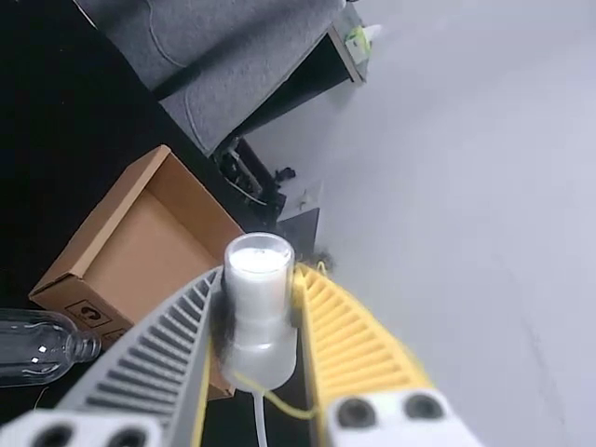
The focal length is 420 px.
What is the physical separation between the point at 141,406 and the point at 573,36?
1549 millimetres

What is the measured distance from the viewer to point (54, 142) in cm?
34.9

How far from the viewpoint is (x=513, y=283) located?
0.798m

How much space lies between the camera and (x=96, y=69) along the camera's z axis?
16.63 inches

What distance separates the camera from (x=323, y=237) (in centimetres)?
133.8

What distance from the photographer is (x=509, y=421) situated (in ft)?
2.118

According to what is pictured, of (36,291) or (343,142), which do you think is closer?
(36,291)

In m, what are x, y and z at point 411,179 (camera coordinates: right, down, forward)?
(0.364, -0.113, 1.246)

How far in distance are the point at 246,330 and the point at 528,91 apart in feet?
4.298

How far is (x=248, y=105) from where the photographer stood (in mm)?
612

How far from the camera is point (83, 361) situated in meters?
0.292

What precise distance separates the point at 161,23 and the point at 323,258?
836mm

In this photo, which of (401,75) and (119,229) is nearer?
(119,229)

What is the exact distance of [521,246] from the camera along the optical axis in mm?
842

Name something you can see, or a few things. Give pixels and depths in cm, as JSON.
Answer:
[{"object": "cardboard box", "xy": [130, 251], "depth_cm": 37.0}]

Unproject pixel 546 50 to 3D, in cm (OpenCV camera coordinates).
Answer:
(77.3, -49.8, 126.4)

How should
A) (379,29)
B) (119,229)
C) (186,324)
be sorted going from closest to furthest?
1. (186,324)
2. (119,229)
3. (379,29)

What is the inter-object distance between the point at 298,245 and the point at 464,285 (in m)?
0.633
